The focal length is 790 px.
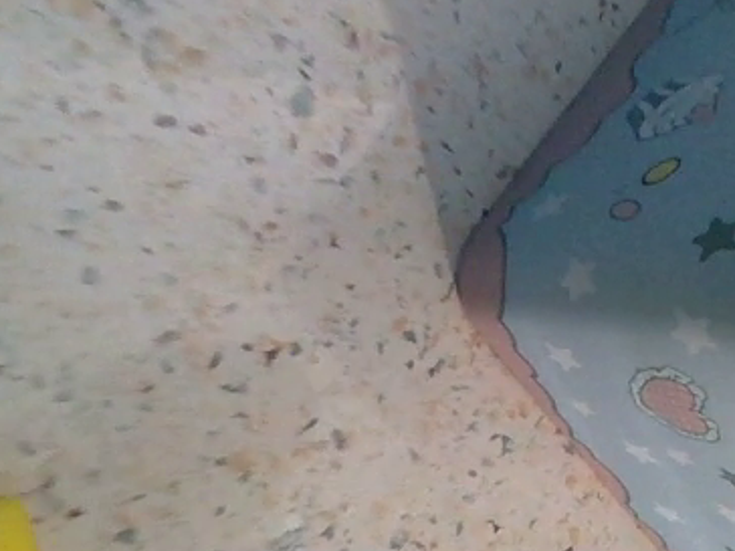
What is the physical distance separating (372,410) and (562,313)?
3.6cm

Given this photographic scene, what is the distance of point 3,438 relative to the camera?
0.103 meters

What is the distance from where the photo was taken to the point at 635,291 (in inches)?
4.08

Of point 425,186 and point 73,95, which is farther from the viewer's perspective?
point 425,186

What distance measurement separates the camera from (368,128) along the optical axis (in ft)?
0.429

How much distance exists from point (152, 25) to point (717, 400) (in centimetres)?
9.4

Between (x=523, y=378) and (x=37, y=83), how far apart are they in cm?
9.4

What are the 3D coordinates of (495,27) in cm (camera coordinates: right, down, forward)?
(2.4, -4.6, 14.5)

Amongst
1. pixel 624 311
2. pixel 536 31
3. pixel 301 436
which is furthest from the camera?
pixel 536 31

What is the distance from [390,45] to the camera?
0.435 feet

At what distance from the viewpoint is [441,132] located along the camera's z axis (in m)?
0.139

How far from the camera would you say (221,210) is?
118mm

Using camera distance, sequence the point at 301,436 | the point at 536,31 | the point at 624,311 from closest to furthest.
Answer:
the point at 624,311
the point at 301,436
the point at 536,31

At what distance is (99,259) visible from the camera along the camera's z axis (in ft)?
0.357

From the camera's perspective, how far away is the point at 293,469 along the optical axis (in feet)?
0.411

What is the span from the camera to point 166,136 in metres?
0.113

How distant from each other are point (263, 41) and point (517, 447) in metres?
0.087

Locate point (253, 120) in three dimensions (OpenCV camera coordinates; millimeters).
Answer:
(-17, -24, 120)

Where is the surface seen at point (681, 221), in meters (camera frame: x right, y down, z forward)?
(0.042, -0.007, 0.103)

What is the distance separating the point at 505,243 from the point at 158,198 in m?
0.057

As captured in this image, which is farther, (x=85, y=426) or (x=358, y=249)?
(x=358, y=249)

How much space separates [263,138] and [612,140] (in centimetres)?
5.9
